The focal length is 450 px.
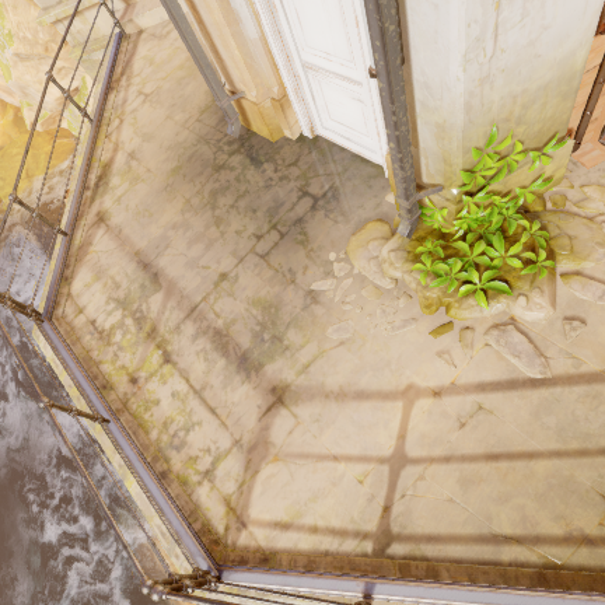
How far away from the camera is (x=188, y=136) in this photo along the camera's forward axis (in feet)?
21.1

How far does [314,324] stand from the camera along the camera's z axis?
4583 mm

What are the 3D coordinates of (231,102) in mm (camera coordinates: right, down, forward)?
(-937, -2578, 5811)

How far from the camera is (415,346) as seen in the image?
13.8ft

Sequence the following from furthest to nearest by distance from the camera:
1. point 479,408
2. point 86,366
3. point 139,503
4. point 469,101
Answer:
point 86,366 > point 139,503 > point 479,408 > point 469,101

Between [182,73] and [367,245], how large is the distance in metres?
4.68

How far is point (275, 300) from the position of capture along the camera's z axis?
4.84m

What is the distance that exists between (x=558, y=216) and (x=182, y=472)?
168 inches

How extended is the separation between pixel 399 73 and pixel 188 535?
13.2 ft

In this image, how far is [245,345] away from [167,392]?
101 cm

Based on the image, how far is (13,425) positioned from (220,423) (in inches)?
639

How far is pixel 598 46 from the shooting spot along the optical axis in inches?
140

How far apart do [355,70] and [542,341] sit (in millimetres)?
2895

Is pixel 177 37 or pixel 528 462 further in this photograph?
pixel 177 37

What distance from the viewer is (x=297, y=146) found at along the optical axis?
5699 millimetres

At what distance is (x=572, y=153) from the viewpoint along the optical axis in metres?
4.53

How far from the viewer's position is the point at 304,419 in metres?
4.19

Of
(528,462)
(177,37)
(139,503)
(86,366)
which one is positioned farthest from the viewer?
(177,37)

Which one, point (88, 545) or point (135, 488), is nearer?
point (135, 488)

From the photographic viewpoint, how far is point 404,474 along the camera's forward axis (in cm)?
376

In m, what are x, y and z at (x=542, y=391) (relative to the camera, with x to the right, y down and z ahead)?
(1.91, 0.72, 3.76)

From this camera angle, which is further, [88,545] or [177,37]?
[88,545]

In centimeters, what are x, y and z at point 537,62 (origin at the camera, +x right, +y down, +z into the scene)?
(153, -158, 313)
